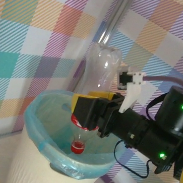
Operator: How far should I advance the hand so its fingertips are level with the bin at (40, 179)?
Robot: Around 26.7 cm to go.
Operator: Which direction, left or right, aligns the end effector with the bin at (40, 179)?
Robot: Left, I think.
